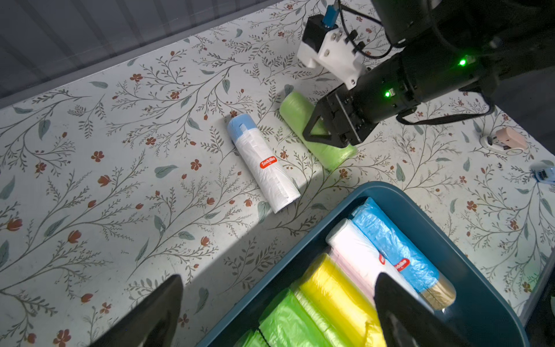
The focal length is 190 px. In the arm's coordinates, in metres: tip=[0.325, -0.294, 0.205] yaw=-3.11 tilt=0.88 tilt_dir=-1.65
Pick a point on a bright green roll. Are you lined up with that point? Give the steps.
Bright green roll: pixel (295, 109)
Going straight down, the gripper lands at: (260, 269)
Offset right in the image ~ 0.049 m
Offset up in the image ~ 0.217 m
Image right, in the arm's axes = (cos(yaw), sin(yaw)) = (cos(-3.11), sin(-3.11)) = (-1.000, -0.032)
Image up, in the arm's axes = (-sin(yaw), cos(yaw)) = (0.032, -1.000)
Move = offset right * image right + offset up * image up = 0.049 * (-1.000, -0.032) + 0.217 * (0.032, -1.000) = (-0.042, -0.219) m
Target = tip + move = (0.325, -0.294) + (-0.042, -0.219) = (0.283, -0.513) m
Length of the move = sqrt((-0.042)**2 + (-0.219)**2) = 0.223 m
Lined up (within 0.02 m)? 0.223 >= 0.02, so no
